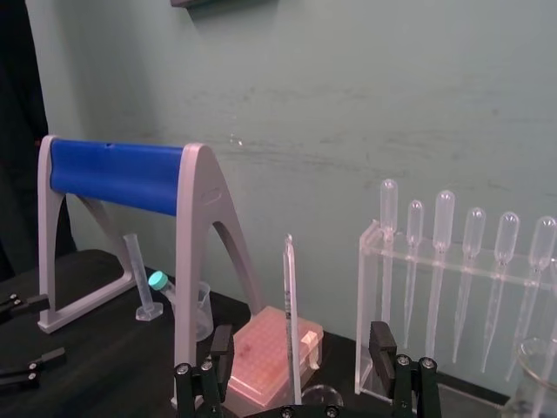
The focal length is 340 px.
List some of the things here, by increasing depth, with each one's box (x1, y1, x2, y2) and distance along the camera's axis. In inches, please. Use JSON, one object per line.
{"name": "clear plastic pipette", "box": [481, 212, 520, 373], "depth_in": 10.3}
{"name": "clear plastic pipette", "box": [507, 216, 557, 381], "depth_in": 10.4}
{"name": "clear plastic pipette", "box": [453, 207, 486, 363], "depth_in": 10.8}
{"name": "clear plastic pipette", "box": [426, 191, 455, 358], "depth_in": 11.1}
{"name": "clear plastic pipette", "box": [380, 179, 398, 323], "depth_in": 11.6}
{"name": "clear plastic pipette", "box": [404, 200, 424, 348], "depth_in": 11.9}
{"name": "clear acrylic rack", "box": [355, 220, 557, 416], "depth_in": 12.3}
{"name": "pink pipette tip box", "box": [225, 307, 323, 416], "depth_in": 13.3}
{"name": "clear plastic beaker", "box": [196, 281, 213, 341], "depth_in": 18.3}

